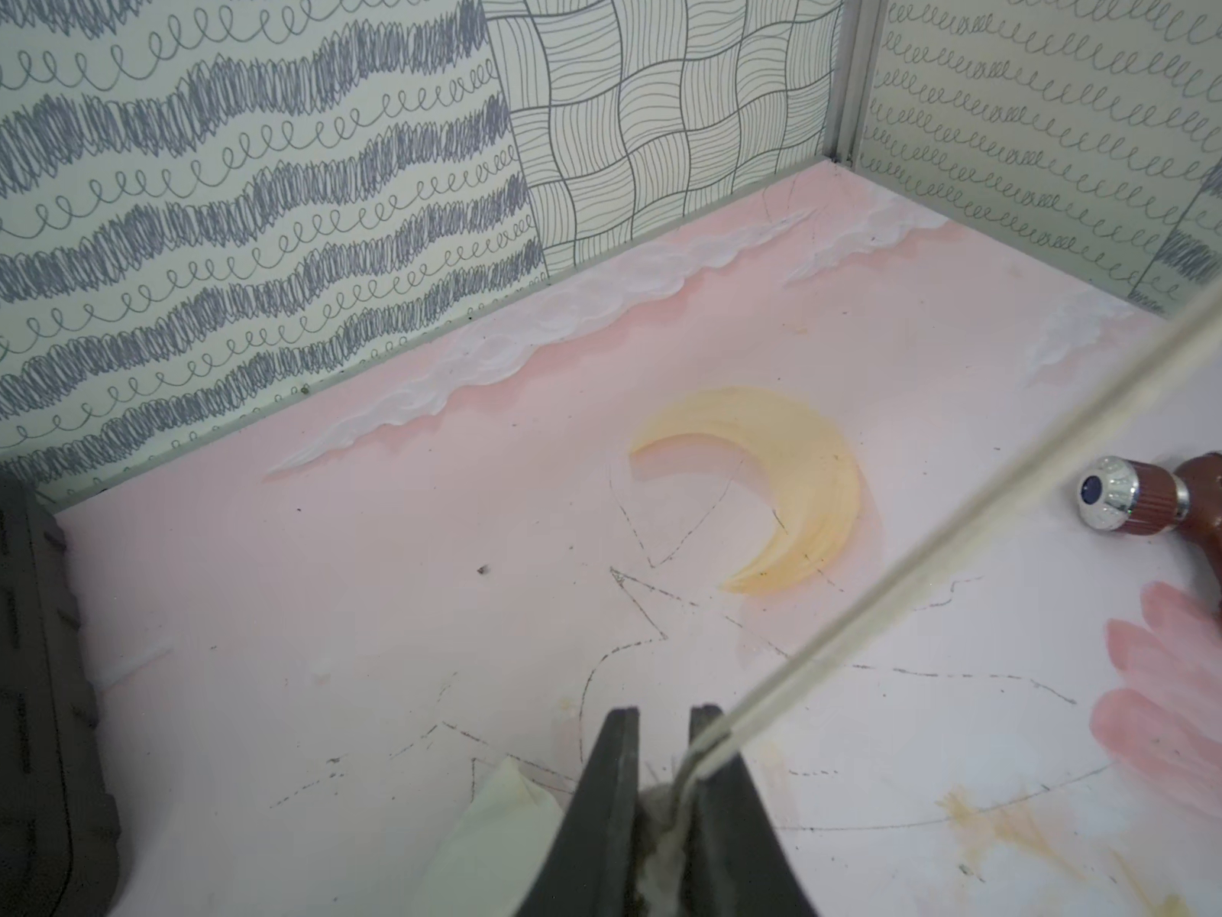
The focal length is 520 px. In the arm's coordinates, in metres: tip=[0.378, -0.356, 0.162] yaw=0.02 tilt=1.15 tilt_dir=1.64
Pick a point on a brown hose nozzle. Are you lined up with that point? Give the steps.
Brown hose nozzle: at (1133, 498)
Spot straight below the gripper: (706, 823)
Gap right in the picture ≈ 0.233 m
Gap up in the picture ≈ 0.128 m
Picture right, in the arm's axes = (cos(yaw), sin(yaw)) = (cos(0.02), sin(0.02)) = (1.000, 0.020)
Picture up, in the arm's axes = (-sin(yaw), cos(yaw)) = (-0.020, 1.000)
Move = gap right × picture right + gap up × picture up = 0.233 × (1.000, 0.020) + 0.128 × (-0.020, 1.000) = (0.230, 0.133) m
New position = tip + move = (0.378, -0.356) + (0.230, 0.133) = (0.608, -0.223) m
Distance to move = √(0.230² + 0.133²) = 0.266 m
Lined up (within 0.02 m)? 0.266 ≥ 0.02, so no
